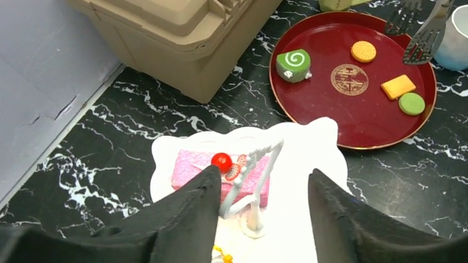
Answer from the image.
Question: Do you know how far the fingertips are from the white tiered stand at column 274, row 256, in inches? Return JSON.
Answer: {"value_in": 3.7}

